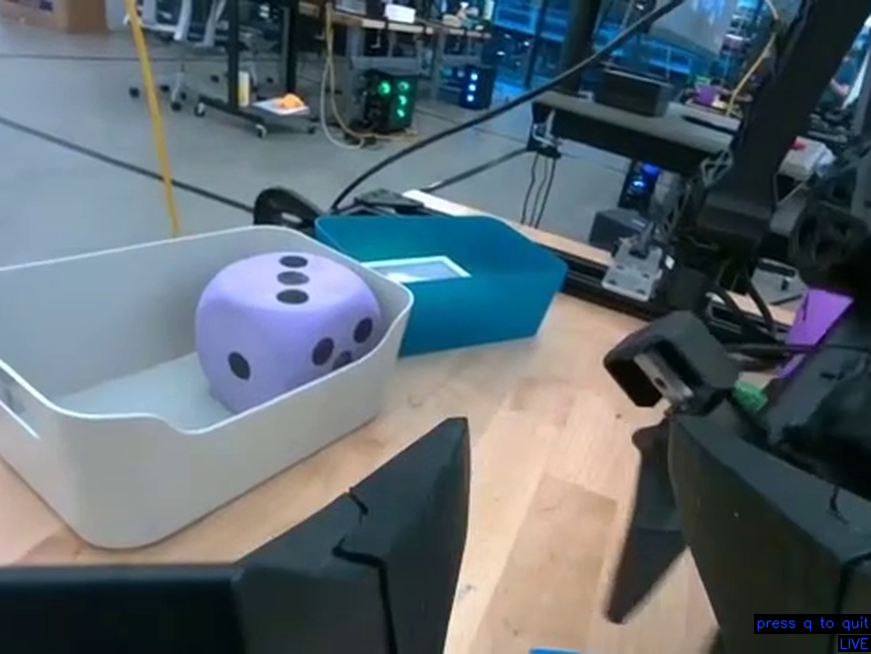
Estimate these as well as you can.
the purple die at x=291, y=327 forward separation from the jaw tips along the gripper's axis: 195 mm
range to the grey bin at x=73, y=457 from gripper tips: 214 mm
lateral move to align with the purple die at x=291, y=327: 127 mm left
